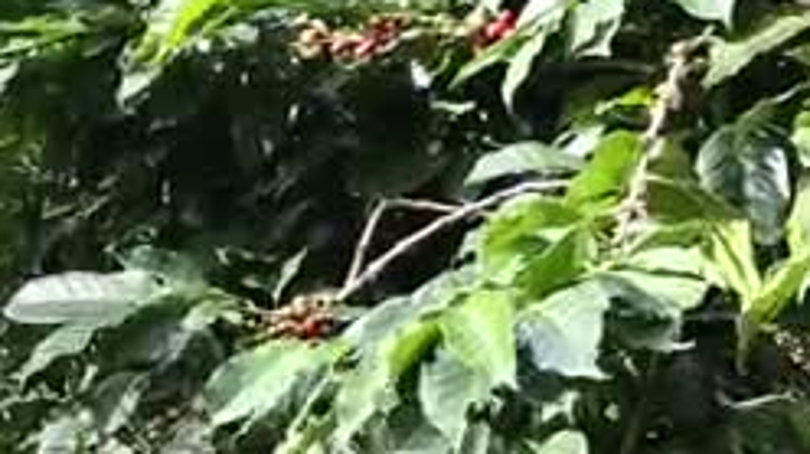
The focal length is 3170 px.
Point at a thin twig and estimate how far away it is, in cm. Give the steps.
Location: (426, 233)
Edge pixels: (334, 298), (556, 181)
Apparent size = √((556 - 334)² + (298 - 181)²) = 251 px
Actual size ≈ 23.3 cm
Depth = focal length · actual size / apparent size = 3170 · 23.3 / 251 = 294.3 cm
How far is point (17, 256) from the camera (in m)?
3.449
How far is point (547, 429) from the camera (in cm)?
263.8
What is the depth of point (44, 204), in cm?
344.6
